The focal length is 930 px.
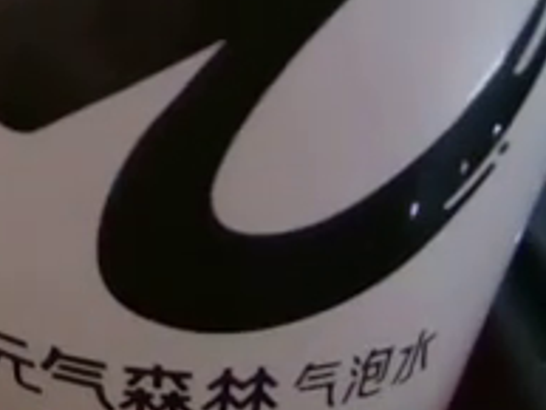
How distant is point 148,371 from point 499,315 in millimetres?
38

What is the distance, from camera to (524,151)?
7.2 centimetres

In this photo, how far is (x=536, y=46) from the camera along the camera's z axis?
0.065m

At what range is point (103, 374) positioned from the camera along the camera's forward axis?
0.073m

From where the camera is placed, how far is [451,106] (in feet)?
0.211

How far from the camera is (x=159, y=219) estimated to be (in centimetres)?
6.4

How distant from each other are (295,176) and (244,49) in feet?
0.034

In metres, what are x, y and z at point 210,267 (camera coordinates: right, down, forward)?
(-0.005, 0.005, 0.067)

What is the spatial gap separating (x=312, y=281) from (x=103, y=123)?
2.0 centimetres

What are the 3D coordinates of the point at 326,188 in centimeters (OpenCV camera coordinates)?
(0.3, -0.1, 6.5)

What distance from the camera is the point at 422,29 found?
0.060m

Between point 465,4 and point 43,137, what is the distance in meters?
0.028

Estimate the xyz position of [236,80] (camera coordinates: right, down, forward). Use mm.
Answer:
(-3, -8, 58)

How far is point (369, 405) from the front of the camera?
8.1 cm

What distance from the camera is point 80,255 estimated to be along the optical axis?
0.216 feet

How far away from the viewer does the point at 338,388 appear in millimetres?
78

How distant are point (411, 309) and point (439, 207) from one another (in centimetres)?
1.0
